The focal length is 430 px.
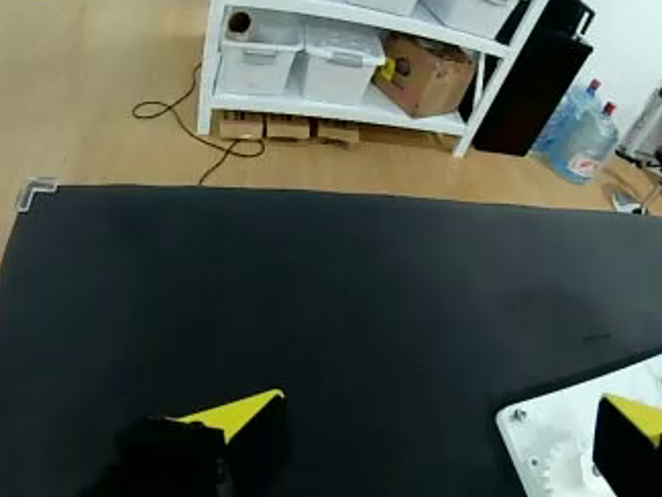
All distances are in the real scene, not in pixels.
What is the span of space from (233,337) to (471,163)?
1711 mm

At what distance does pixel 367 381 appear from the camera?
0.925 feet

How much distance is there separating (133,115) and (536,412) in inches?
64.60

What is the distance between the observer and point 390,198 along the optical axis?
1.355ft

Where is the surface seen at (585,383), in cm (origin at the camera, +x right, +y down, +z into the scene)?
(21.2, 12.0, 30.7)

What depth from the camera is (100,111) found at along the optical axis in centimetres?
145.1

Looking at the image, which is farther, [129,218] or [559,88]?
[559,88]

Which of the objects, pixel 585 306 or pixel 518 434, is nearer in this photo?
pixel 518 434

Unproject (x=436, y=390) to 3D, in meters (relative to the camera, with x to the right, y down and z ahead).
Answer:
(0.072, 0.102, 0.288)

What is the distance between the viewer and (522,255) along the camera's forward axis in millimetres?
407

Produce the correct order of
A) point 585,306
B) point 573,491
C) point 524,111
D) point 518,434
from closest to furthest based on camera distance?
1. point 573,491
2. point 518,434
3. point 585,306
4. point 524,111

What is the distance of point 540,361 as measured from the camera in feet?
1.059

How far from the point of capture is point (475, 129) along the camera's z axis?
5.666ft

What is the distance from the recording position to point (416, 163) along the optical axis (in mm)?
1692

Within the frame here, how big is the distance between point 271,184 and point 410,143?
68.0 cm

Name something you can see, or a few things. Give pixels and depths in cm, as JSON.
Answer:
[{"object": "board", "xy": [553, 459], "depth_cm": 24.8}]

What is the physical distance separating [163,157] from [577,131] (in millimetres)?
1846

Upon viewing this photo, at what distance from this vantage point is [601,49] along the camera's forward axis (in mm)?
1790
